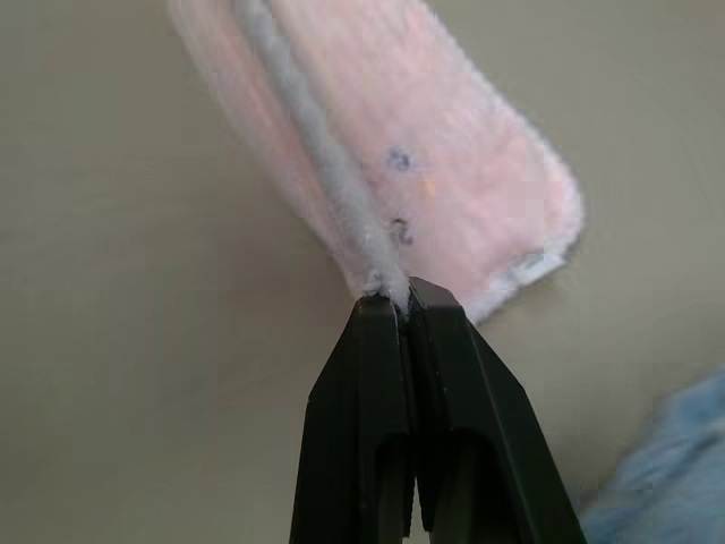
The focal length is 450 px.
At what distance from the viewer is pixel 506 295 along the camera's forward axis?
20.6 centimetres

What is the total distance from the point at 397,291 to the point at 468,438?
0.111 ft

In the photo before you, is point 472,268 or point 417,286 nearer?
point 417,286

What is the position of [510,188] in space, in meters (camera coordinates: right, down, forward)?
(0.077, -0.041, 0.224)

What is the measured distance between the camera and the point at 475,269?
0.657 ft

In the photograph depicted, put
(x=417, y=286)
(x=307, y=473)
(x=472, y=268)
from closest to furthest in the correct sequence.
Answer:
(x=307, y=473), (x=417, y=286), (x=472, y=268)

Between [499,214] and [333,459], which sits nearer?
[333,459]

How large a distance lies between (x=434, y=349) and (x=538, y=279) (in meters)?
0.169

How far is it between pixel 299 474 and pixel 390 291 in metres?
0.039

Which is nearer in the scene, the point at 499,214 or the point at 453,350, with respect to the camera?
the point at 453,350

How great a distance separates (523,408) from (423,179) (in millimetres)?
153

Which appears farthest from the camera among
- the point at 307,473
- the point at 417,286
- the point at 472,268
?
the point at 472,268

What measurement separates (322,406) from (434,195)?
155mm

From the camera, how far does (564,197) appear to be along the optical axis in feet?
0.790

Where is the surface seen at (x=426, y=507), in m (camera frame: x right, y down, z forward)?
(0.011, 0.037, 0.069)

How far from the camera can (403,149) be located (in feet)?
0.673

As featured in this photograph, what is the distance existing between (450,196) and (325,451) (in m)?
0.166

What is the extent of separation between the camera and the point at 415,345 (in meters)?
0.075

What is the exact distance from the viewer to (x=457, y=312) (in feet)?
0.247

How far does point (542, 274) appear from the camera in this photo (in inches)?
8.64

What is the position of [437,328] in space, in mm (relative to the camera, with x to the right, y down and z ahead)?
(13, 9, 72)

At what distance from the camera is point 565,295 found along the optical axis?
0.223 m

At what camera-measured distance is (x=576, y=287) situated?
22.7cm
